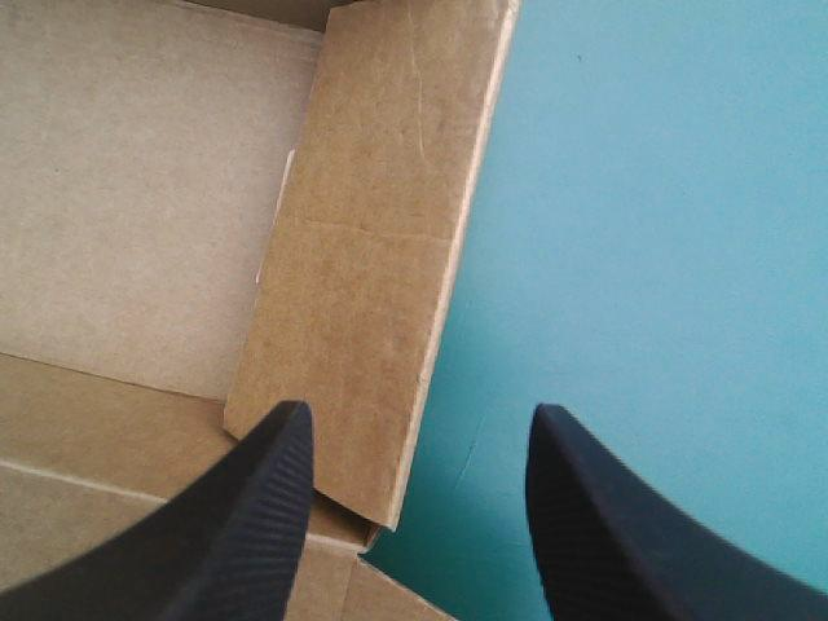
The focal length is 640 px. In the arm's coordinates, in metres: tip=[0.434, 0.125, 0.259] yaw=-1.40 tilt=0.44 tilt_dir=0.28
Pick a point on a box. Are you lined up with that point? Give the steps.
Box: at (174, 304)
Where the gripper would land: (431, 381)
Error right in the image ≈ -0.115 m
Error up in the image ≈ 0.032 m
Image right, in the arm's axes = (cos(yaw), sin(yaw)) = (cos(-1.40), sin(-1.40)) = (0.170, -0.985)
Image up, in the arm's axes = (-sin(yaw), cos(yaw)) = (0.985, 0.170)
Move = error right × image right + error up × image up = -0.115 × (0.170, -0.985) + 0.032 × (0.985, 0.170) = (0.012, 0.119) m
Target = tip + move = (0.434, 0.125) + (0.012, 0.119) = (0.446, 0.244) m
Length of the move = √(0.012² + 0.119²) = 0.120 m
Lined up (within 0.02 m)? 0.120 ≥ 0.02, so no
